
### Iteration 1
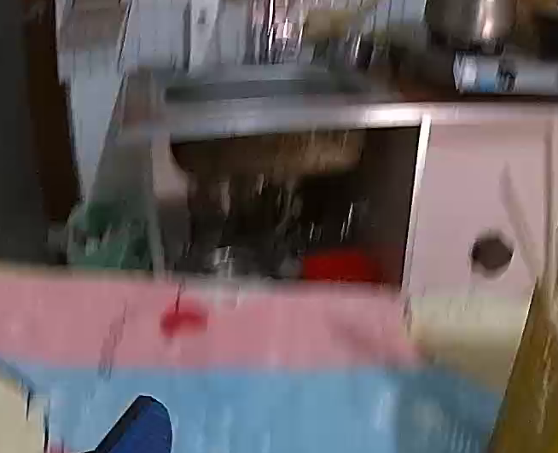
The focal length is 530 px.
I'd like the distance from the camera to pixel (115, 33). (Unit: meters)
Around 1.35 m.

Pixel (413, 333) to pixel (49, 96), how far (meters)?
My estimate is 1.33 m.

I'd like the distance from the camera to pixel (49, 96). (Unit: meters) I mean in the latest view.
It's roughly 1.38 m from the lens.

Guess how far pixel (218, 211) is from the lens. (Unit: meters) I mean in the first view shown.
Somewhere near 1.61 m.


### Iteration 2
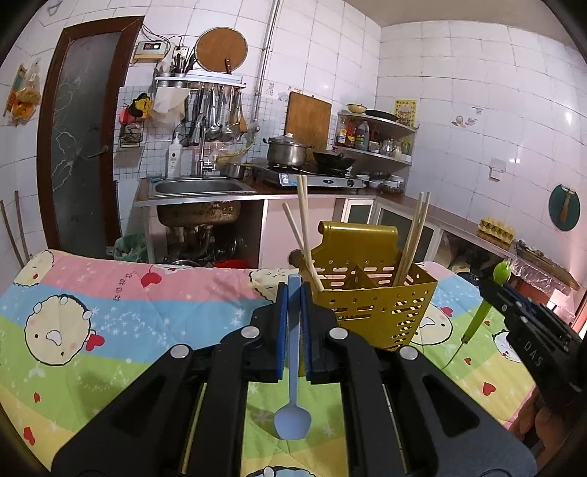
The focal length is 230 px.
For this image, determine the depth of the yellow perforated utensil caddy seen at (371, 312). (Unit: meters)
Looks like 0.21 m.

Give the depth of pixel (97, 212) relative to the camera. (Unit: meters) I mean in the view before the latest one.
Maybe 1.44 m.

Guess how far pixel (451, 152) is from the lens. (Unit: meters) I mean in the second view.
1.50 m, roughly.

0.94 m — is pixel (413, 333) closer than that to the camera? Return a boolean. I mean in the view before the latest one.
true

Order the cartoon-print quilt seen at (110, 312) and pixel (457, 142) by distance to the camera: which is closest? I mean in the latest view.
I'd say the cartoon-print quilt seen at (110, 312).

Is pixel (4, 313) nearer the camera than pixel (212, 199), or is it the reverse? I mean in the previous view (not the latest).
Pixel (4, 313) sits closer.

